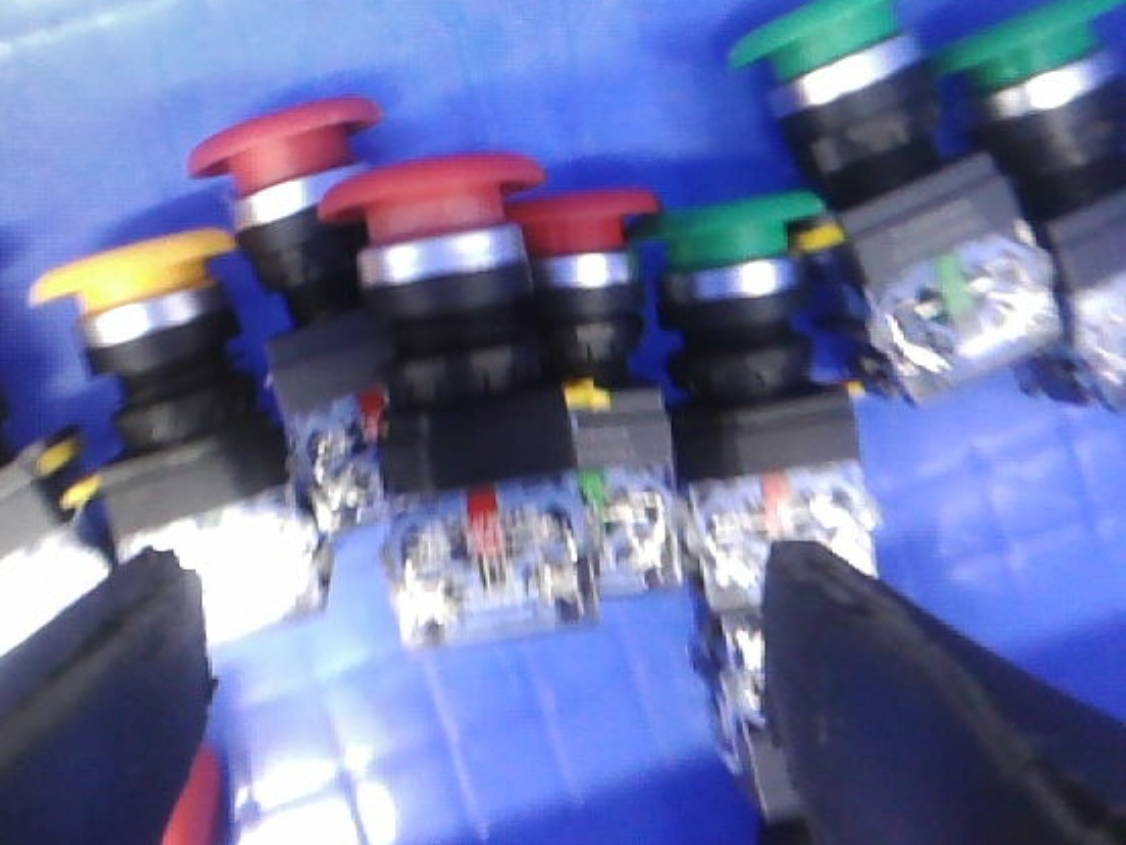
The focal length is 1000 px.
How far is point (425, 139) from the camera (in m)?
0.209
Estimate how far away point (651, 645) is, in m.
0.220
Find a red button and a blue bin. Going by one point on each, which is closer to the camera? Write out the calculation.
Red button: at (298, 141), depth ~ 18.1 cm
Blue bin: at (21, 90), depth ~ 20.2 cm
Compare the depths: 18.1 < 20.2
Closer: red button
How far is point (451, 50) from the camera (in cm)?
20.8
